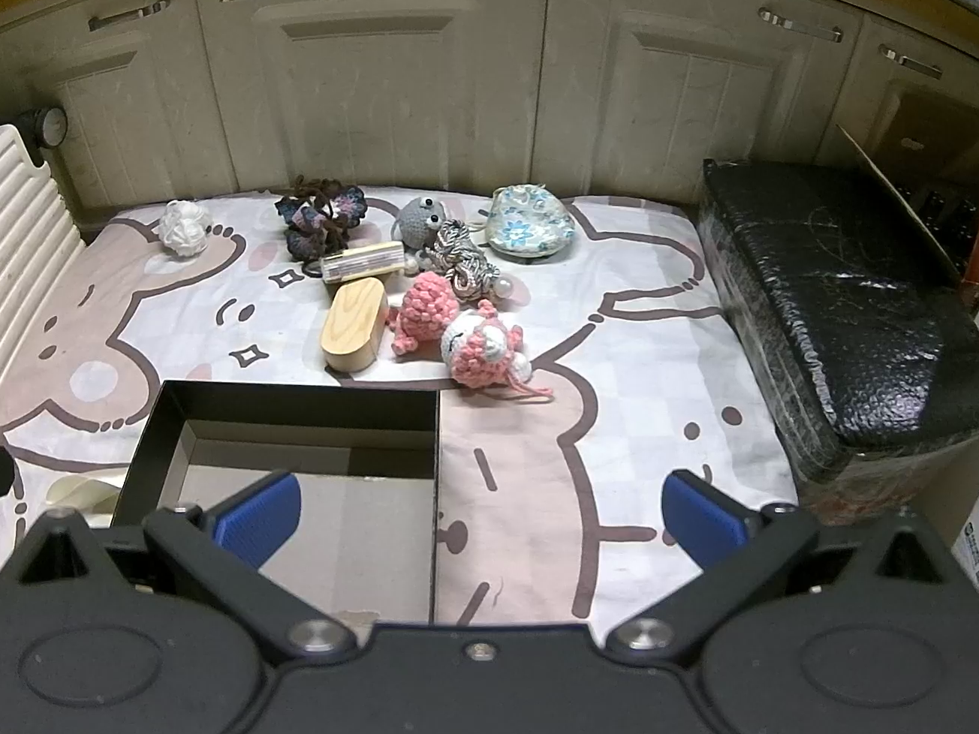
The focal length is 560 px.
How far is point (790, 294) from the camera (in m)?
0.42
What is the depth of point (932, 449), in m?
0.34
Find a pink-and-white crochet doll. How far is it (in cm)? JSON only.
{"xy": [485, 351], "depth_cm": 39.6}
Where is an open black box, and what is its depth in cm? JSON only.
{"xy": [293, 410], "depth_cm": 35.8}
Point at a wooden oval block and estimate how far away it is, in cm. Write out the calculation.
Location: (353, 323)
Edge pixels: (326, 316), (383, 333)
Size in pixels = sqrt((383 - 326)^2 + (333 - 316)^2) = 59 px
Actual size: about 4.9 cm
Depth = focal length * actual size / size in pixels = 560 * 4.9 / 59 = 46.5 cm
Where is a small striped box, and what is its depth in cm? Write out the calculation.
Location: (365, 260)
Edge pixels: (321, 270), (403, 255)
Size in pixels = sqrt((403 - 321)^2 + (270 - 255)^2) = 83 px
Actual size: about 7.2 cm
Depth = focal length * actual size / size in pixels = 560 * 7.2 / 83 = 48.6 cm
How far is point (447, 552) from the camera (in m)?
0.34
